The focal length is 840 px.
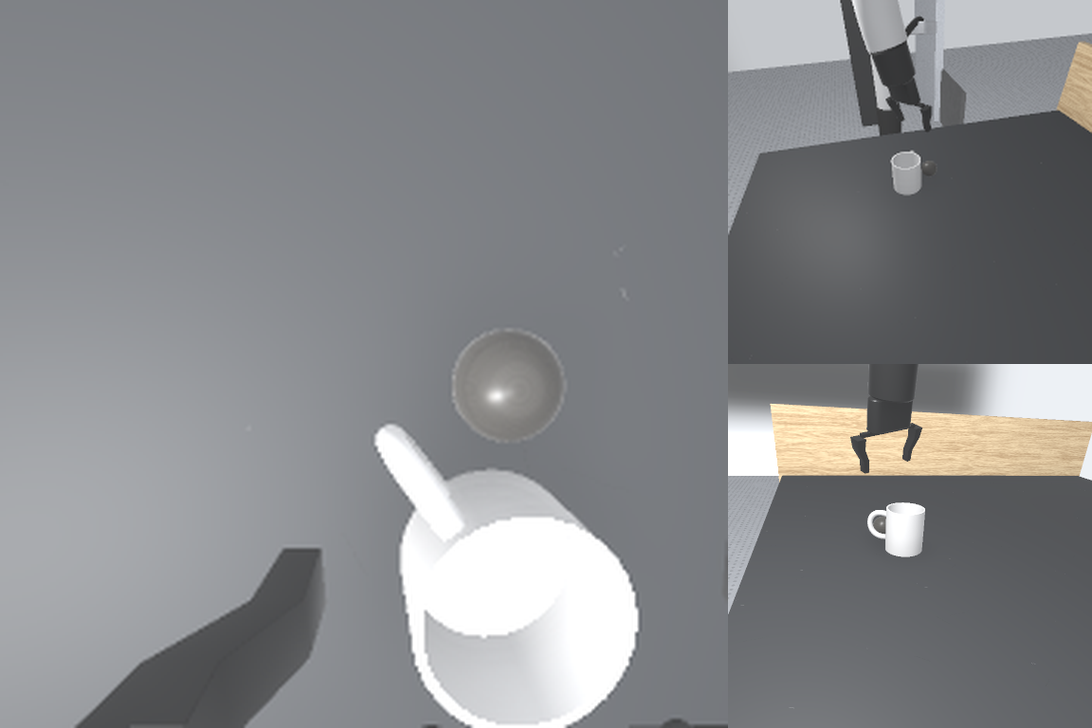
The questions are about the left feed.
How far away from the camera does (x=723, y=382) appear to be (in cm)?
32.0

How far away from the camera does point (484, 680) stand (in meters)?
0.279

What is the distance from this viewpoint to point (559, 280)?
0.318 m

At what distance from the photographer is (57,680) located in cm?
32.8

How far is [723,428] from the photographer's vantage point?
12.64 inches

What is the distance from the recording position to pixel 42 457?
1.060 ft

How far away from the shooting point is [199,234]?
1.045ft

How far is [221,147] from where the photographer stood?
12.47 inches
